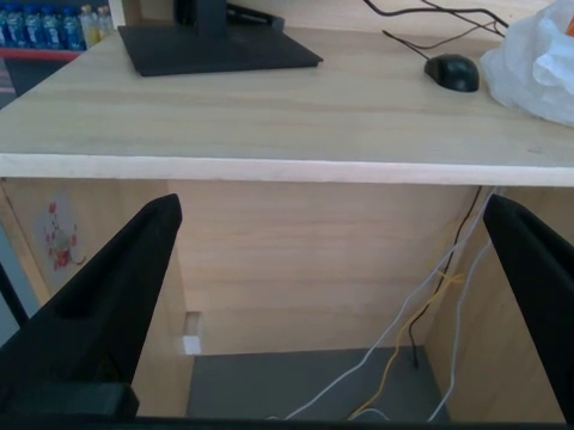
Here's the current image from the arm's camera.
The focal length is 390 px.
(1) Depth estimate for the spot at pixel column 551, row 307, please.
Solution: 3.7in.
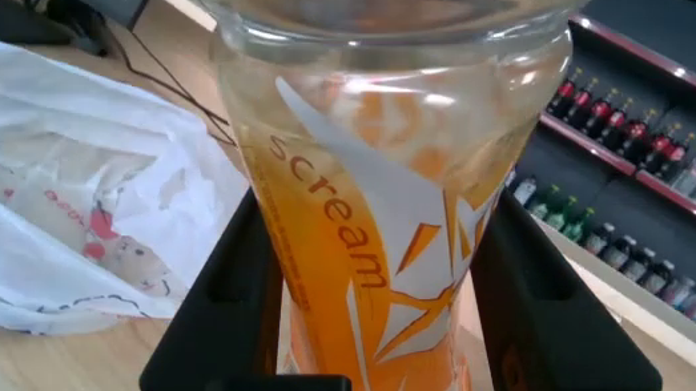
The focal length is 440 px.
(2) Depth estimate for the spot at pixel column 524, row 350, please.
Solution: 3.0in.
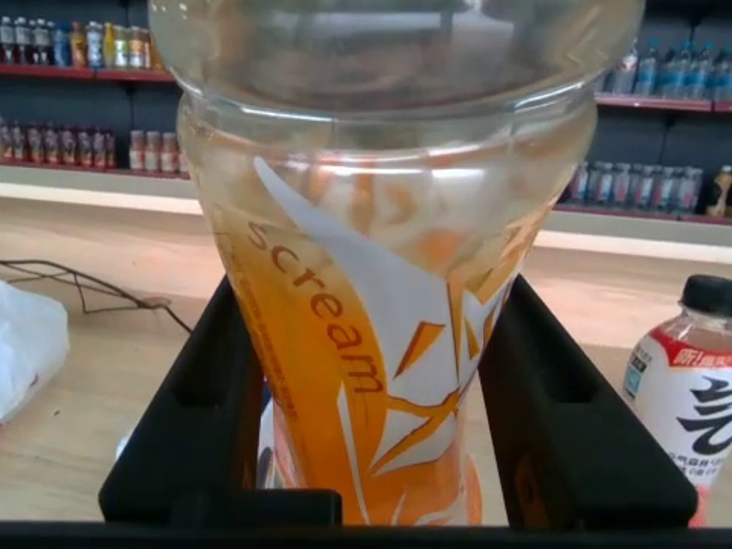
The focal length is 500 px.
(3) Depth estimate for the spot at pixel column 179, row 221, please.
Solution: 27.8in.
